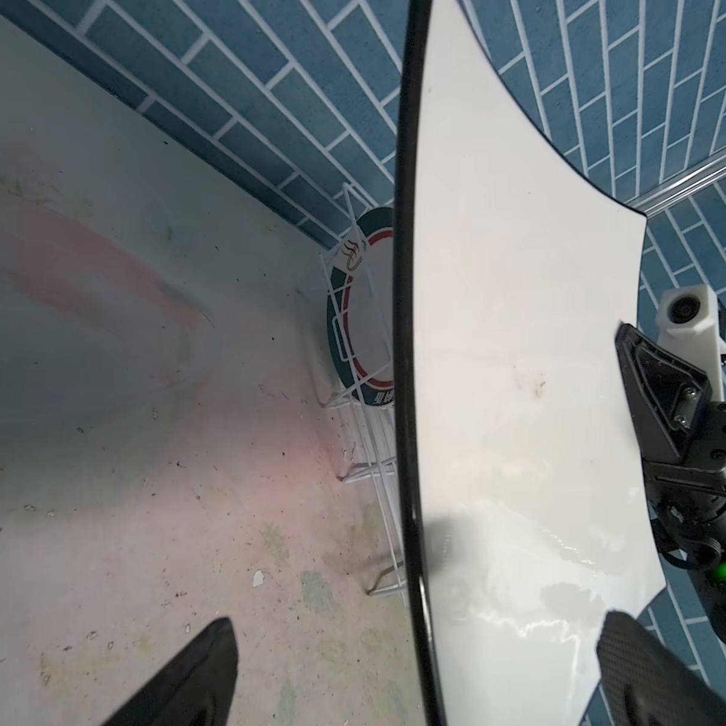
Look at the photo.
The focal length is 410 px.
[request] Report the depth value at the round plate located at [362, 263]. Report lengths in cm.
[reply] 45.9
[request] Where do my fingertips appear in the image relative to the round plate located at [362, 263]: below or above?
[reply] below
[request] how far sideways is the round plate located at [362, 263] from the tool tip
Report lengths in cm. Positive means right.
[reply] -6.5
